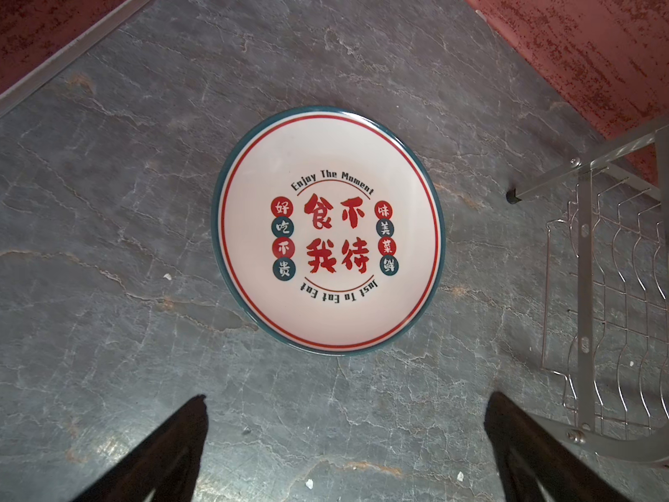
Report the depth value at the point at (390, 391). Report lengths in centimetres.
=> 25.7 centimetres
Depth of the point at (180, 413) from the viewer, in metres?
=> 0.086 metres
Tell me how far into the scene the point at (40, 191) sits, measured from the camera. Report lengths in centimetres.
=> 21.6 centimetres
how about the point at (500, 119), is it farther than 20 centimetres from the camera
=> Yes
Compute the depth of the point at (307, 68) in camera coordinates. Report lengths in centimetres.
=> 29.6 centimetres
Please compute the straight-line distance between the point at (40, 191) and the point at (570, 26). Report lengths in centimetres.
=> 60.9 centimetres
